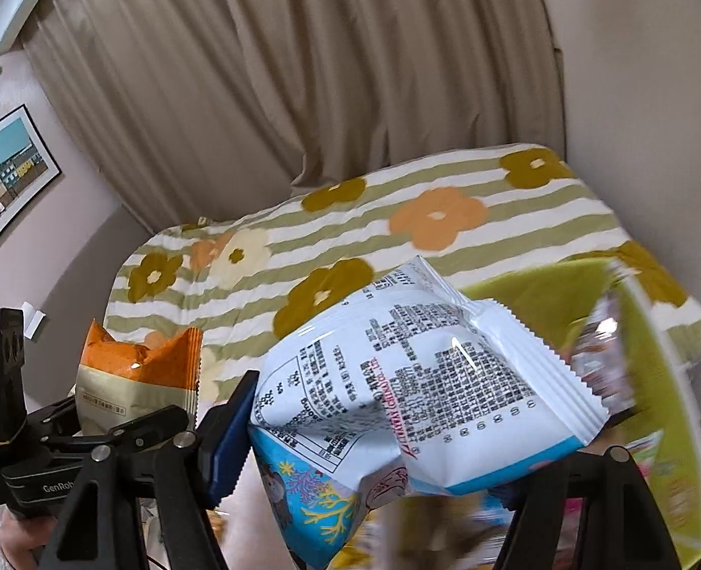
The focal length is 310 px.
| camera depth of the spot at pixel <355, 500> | 0.078 m |
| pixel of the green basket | <535, 294> |
